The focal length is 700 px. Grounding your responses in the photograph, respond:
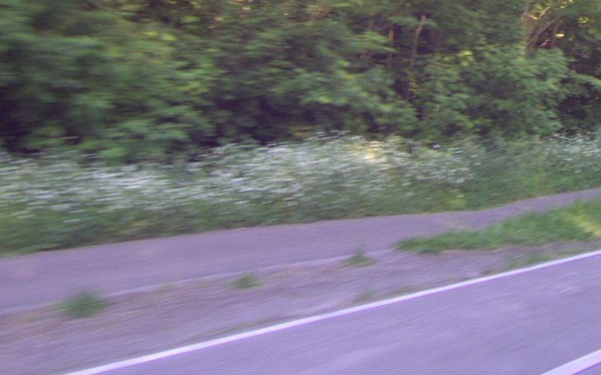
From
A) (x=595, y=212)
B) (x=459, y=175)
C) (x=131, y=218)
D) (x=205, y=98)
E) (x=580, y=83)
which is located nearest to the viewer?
(x=131, y=218)

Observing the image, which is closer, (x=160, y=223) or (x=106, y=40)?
(x=160, y=223)

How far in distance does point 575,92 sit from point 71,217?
16.4 meters

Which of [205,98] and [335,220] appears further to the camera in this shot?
[205,98]

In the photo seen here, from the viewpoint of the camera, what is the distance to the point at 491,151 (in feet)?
49.4

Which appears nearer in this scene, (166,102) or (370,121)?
(166,102)

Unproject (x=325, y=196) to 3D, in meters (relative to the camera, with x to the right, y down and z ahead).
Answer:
(0.39, 0.12, 10.77)

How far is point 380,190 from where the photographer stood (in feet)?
37.7

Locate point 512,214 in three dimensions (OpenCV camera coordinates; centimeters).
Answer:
(312, 38, 1027)

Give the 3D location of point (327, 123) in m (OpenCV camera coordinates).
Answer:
(0.55, -1.23, 13.67)

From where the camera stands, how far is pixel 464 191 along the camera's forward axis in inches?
510

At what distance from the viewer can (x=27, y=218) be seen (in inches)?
320

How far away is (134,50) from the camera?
38.9 feet

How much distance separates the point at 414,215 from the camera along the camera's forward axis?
11.2m

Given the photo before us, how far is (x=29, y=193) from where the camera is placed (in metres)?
8.31

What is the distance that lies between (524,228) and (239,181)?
4121 millimetres

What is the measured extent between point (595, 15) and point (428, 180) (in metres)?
9.73

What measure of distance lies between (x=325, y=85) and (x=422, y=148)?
3240 mm

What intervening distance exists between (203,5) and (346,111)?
3949mm

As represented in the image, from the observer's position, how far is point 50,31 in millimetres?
9268

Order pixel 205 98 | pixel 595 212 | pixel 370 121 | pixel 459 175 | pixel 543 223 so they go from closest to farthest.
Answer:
pixel 543 223
pixel 595 212
pixel 205 98
pixel 459 175
pixel 370 121

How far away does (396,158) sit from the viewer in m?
12.6

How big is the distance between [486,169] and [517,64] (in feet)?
8.92
